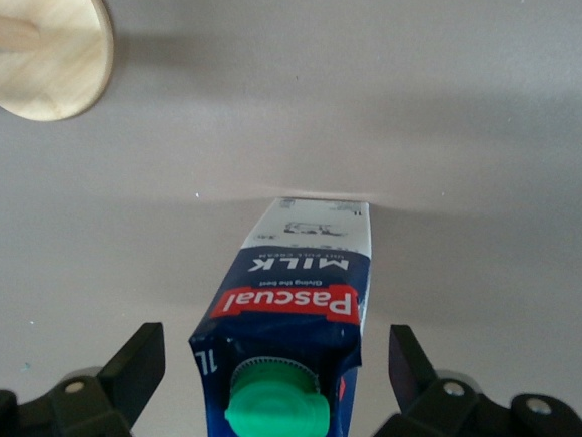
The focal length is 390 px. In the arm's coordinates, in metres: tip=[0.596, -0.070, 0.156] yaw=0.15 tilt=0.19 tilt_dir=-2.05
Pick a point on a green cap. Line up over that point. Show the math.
Green cap: at (275, 401)
Spot straight below the gripper: (276, 347)
Error right in the image: about 0.006 m
Error up in the image: about 0.006 m, after correcting for the viewing angle (in raw pixels, the point is below the landing spot)
Image right, in the arm's axes = (cos(yaw), sin(yaw)) = (cos(0.15), sin(0.15)) = (0.989, 0.149)
Image up, in the arm's axes = (-sin(yaw), cos(yaw)) = (-0.149, 0.989)
Move = error right * image right + error up * image up = 0.006 * (0.989, 0.149) + 0.006 * (-0.149, 0.989) = (0.005, 0.007) m
Goal = tip + move = (0.596, -0.070) + (0.005, 0.007) = (0.601, -0.063) m
Length of the move = sqrt(0.005^2 + 0.007^2) = 0.009 m
Lined up already (within 0.02 m)? 0.009 < 0.02, so yes
